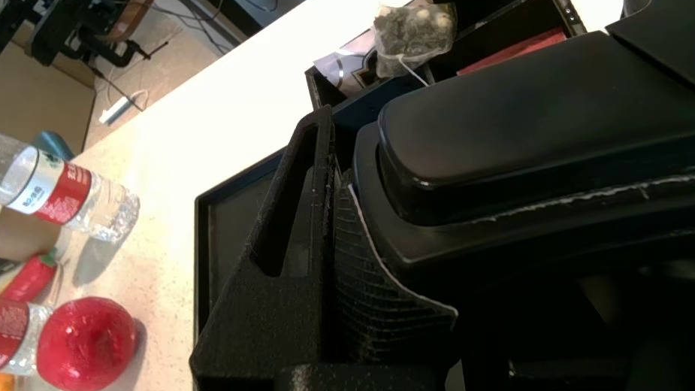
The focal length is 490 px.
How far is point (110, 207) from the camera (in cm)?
52.0
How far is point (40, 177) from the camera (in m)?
0.469
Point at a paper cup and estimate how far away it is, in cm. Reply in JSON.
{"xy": [4, 231], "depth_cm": 54.0}
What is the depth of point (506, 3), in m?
0.297
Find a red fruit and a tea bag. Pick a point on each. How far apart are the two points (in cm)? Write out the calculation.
Red fruit: at (87, 346), depth ~ 40.3 cm
Tea bag: at (413, 29), depth ~ 28.2 cm
Gap across the image ~ 34.3 cm
Depth gap = 40.3 - 28.2 = 12.1 cm
Straight-line distance = sqrt(gap across the image**2 + depth gap**2) = sqrt(34.3**2 + 12.1**2) = 36.4 cm
